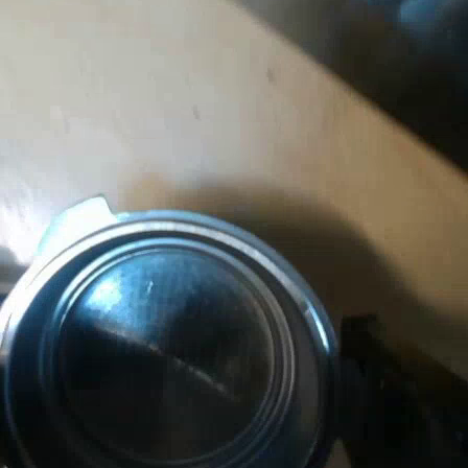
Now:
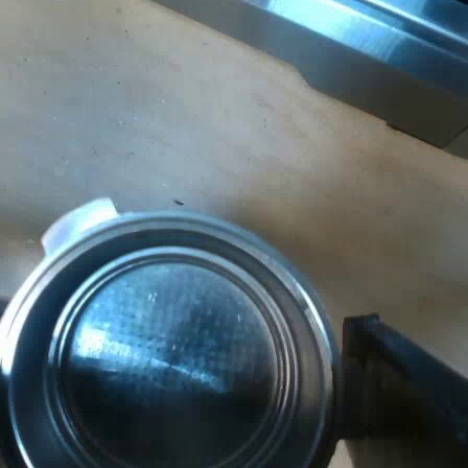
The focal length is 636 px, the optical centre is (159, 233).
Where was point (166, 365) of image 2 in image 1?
moved
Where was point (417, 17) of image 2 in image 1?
out of view
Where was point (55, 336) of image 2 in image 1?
moved
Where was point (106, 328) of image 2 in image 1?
moved
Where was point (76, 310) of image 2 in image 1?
moved
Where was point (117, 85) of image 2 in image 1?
[225, 206]
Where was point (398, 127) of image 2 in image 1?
out of view
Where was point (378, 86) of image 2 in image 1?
out of view
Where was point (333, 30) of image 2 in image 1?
out of view
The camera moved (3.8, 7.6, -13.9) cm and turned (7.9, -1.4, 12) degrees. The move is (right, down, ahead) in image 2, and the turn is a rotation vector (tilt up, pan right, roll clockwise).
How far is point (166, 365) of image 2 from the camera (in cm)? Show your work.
Same point in image 1: it moved, so can't triangulate
Depth ≈ 11.8 cm
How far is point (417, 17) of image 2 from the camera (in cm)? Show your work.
Same point in image 1: out of view, so can't triangulate
Depth ≈ 21.1 cm
